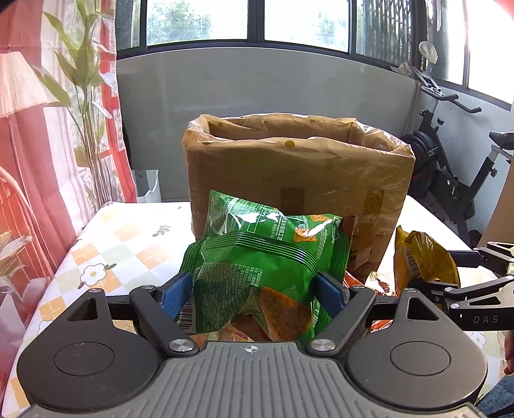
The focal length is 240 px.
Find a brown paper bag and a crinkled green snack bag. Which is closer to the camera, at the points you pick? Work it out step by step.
Brown paper bag: at (297, 164), depth ≈ 25.6 cm
Crinkled green snack bag: at (243, 273), depth ≈ 11.9 cm
Comparison: 11.9 < 25.6
Closer to the camera: crinkled green snack bag
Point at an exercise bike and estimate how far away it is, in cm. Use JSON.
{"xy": [432, 174], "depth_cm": 127.1}
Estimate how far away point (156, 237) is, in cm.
45.8
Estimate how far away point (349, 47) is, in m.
1.33
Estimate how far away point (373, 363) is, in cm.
4.9
